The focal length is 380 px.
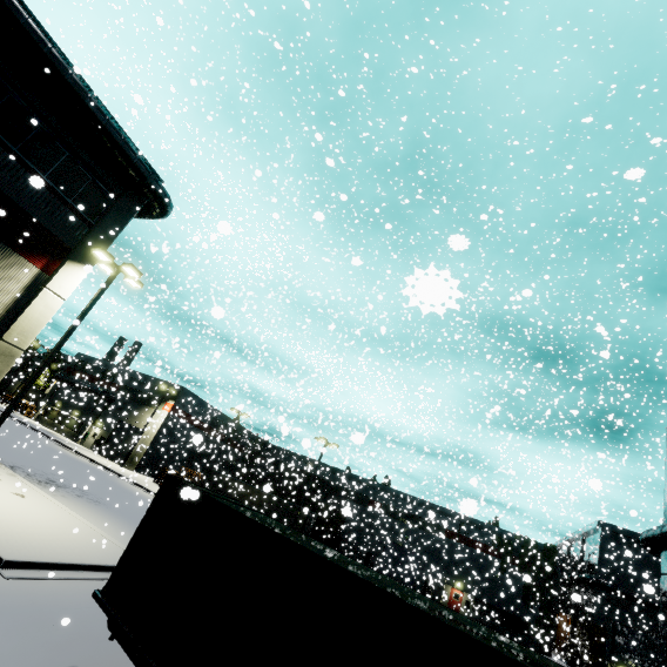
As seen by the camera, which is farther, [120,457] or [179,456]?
[179,456]

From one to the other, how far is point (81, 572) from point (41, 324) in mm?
9825

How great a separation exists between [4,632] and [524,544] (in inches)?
2055

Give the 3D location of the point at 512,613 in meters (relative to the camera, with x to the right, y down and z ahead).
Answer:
(20.62, 32.31, 41.85)

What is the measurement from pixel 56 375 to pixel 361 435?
6370 cm

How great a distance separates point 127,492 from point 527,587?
147 feet

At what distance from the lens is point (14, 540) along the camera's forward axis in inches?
402

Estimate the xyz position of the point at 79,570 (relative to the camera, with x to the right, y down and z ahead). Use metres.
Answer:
(-7.35, 6.86, 10.56)

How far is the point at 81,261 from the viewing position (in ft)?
53.6

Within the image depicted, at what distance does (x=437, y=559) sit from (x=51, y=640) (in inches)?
1958

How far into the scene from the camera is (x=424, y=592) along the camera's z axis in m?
43.4

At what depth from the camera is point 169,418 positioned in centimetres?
4538

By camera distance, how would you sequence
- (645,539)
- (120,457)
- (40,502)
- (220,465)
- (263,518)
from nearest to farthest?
(263,518)
(40,502)
(645,539)
(120,457)
(220,465)

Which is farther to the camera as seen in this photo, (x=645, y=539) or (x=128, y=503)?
(x=128, y=503)

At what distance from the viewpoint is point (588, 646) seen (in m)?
38.6

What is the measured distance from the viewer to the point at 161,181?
751 inches

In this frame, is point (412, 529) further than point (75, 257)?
Yes

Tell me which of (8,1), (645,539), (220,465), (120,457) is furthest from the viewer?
(220,465)

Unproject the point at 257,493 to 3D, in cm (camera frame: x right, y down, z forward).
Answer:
(-885, 1878, 4306)

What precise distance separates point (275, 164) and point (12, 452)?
26201 millimetres

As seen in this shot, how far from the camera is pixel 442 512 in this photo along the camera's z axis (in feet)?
162

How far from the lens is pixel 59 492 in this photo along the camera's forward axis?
62.4ft

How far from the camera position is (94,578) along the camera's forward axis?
1059 cm
